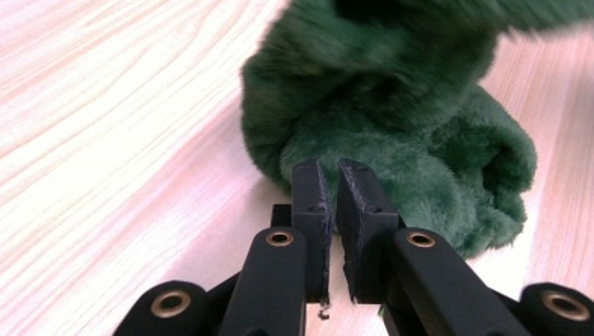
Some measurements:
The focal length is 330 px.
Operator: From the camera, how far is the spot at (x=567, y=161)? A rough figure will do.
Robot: Roughly 22 cm.
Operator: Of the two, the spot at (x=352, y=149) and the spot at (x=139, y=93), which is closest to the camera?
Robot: The spot at (x=352, y=149).
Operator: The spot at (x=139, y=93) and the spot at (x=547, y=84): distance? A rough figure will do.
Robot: Roughly 30 cm.
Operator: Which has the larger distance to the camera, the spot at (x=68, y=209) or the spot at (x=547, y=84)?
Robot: The spot at (x=547, y=84).
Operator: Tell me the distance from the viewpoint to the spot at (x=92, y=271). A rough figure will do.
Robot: Roughly 15 cm.
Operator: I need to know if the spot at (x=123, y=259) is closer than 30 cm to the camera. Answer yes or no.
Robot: Yes.
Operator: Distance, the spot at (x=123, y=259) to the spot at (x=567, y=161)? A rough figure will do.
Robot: Roughly 28 cm.
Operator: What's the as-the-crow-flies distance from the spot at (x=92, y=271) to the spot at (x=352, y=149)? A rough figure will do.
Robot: Roughly 13 cm.
